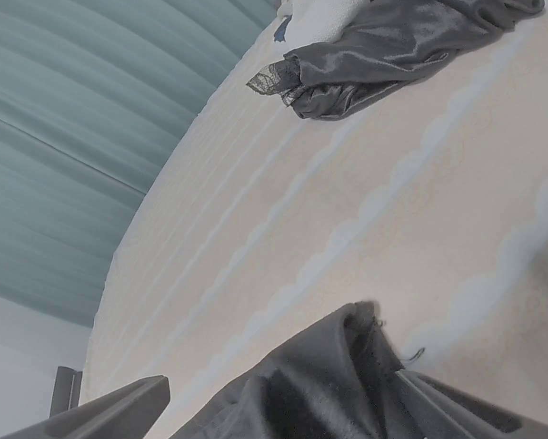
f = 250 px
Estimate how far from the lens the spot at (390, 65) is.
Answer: About 0.16 m
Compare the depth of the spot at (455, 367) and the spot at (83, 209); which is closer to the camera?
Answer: The spot at (455, 367)
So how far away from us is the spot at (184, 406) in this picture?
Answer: About 0.18 m
